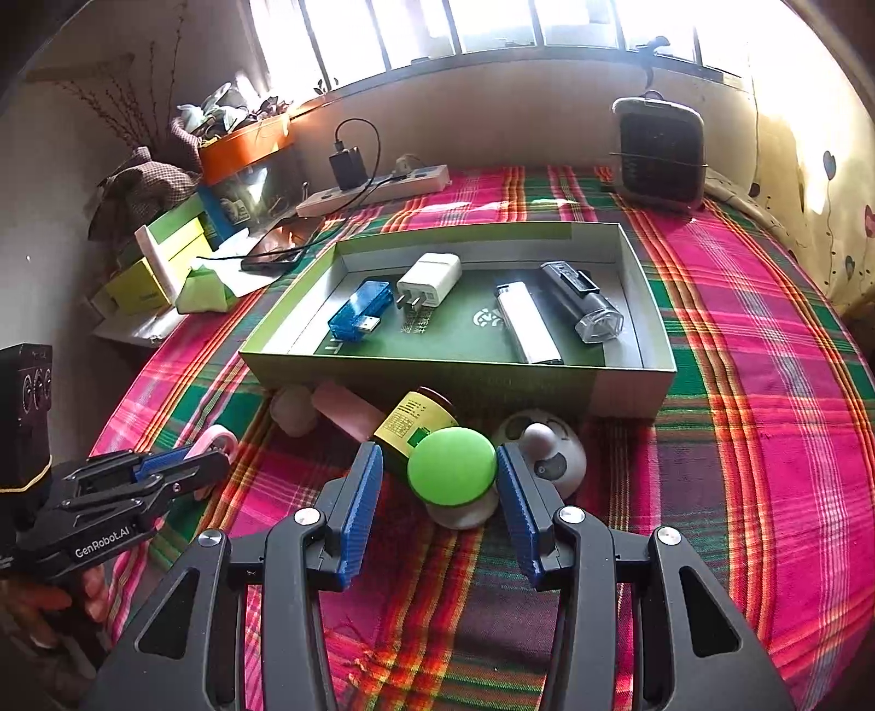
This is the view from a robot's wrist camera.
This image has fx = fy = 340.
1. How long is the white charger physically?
Roughly 51 mm.
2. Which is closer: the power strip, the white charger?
The white charger.
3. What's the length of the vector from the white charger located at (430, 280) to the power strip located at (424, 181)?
Roughly 293 mm.
